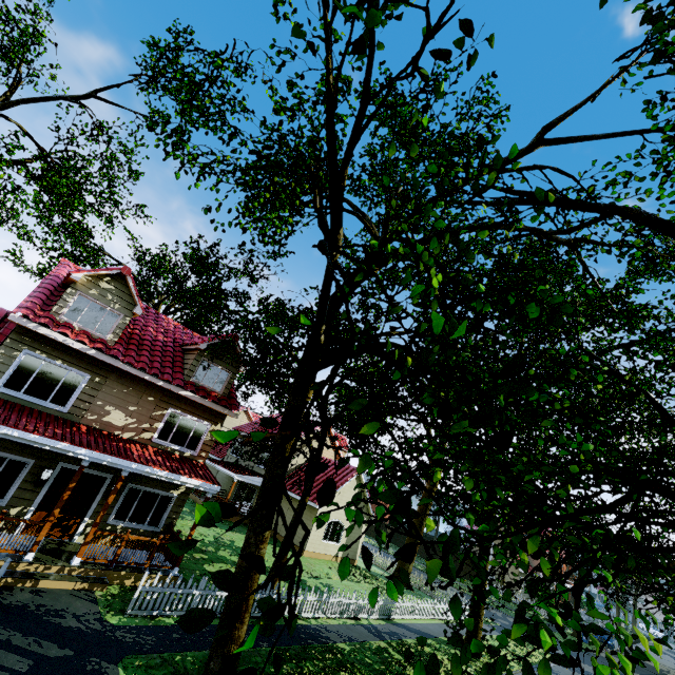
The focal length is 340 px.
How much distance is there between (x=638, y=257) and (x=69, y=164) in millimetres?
36184

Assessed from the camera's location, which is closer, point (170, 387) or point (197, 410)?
point (170, 387)

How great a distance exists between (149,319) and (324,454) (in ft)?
67.6

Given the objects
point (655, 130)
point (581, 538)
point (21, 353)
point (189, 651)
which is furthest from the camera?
point (21, 353)

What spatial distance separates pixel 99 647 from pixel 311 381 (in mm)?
7880

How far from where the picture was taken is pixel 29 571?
30.3ft

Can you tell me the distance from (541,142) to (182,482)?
614 inches

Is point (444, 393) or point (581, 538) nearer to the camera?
point (581, 538)

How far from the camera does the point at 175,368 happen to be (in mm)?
14383

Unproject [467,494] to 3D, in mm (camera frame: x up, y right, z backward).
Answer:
(-1896, 1577, -4086)

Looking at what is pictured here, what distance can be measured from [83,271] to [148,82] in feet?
76.3

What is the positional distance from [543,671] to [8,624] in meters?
10.9

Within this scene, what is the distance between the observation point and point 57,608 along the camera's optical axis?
8.62m

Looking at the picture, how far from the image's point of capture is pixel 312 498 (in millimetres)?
24172

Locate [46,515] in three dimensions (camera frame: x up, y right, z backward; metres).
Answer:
(-5.83, -9.53, -11.07)

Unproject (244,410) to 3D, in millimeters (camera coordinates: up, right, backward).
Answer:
(-9156, -11659, -42156)

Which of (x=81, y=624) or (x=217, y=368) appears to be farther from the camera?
(x=217, y=368)

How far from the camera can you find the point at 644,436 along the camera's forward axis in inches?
662

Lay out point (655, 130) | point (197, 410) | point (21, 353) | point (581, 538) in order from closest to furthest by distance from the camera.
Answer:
1. point (581, 538)
2. point (655, 130)
3. point (21, 353)
4. point (197, 410)

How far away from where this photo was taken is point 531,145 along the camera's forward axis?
9352 millimetres

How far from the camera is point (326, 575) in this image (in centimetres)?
2073

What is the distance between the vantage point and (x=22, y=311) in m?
10.5

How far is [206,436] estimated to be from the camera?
48.4 ft
